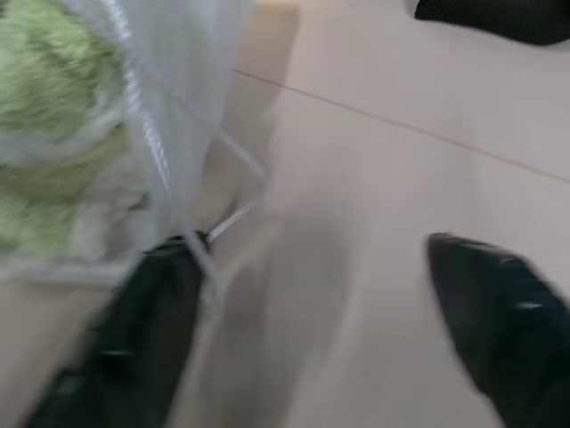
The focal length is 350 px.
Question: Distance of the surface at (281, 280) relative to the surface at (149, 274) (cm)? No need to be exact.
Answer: 7

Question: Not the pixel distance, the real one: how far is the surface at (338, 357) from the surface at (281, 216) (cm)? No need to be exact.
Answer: 6

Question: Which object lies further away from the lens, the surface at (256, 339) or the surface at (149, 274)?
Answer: surface at (256, 339)

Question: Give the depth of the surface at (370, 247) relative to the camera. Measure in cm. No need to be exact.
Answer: 14

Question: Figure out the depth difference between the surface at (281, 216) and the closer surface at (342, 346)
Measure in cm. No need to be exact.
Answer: 3

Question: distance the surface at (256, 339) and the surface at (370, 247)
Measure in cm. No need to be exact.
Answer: 6

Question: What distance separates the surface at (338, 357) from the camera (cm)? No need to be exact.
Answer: 12

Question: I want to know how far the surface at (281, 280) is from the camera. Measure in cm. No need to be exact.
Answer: 13

